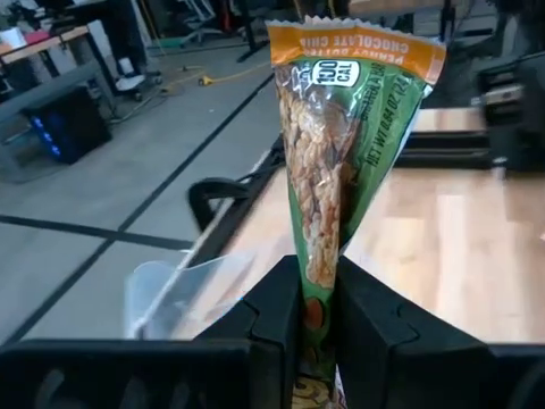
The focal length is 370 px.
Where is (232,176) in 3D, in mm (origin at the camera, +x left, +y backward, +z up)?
(245, -2261, 170)

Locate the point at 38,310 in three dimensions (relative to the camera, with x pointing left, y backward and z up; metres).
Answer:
(1.062, -1.675, -0.482)

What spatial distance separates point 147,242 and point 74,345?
6.489ft

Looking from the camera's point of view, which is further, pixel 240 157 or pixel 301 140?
pixel 240 157

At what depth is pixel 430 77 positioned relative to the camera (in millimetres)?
85

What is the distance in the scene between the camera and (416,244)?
1.306 feet

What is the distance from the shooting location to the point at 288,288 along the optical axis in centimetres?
8.1

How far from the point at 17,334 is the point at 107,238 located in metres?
0.605

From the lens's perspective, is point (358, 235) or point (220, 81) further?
point (220, 81)

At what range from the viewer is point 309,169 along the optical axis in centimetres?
8.5

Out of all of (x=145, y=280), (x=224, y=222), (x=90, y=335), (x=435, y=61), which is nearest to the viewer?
(x=435, y=61)

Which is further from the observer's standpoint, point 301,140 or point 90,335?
point 90,335

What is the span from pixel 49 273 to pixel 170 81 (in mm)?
2933

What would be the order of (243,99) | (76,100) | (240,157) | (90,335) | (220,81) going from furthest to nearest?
1. (220,81)
2. (243,99)
3. (76,100)
4. (240,157)
5. (90,335)

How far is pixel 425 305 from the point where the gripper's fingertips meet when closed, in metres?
0.273

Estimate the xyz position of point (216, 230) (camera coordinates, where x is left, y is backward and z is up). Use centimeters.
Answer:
(7.1, -47.0, -3.3)

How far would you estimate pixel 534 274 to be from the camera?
0.335 m

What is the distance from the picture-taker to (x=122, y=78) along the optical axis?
3891 millimetres

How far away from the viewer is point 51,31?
302.6 cm

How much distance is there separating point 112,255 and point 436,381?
2.025 m

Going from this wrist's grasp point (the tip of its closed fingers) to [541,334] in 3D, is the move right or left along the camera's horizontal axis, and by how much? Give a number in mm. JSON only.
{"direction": "right", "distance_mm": 207}

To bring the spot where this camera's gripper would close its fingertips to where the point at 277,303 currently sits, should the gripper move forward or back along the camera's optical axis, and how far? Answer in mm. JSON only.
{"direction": "back", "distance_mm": 36}

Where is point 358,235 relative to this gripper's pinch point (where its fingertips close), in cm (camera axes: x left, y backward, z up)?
(-8.8, -32.1, -1.7)

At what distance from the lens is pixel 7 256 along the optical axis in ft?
6.869

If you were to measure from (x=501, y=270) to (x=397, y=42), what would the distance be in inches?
13.35

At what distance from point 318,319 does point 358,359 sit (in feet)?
0.045

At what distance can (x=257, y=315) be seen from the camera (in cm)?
6.8
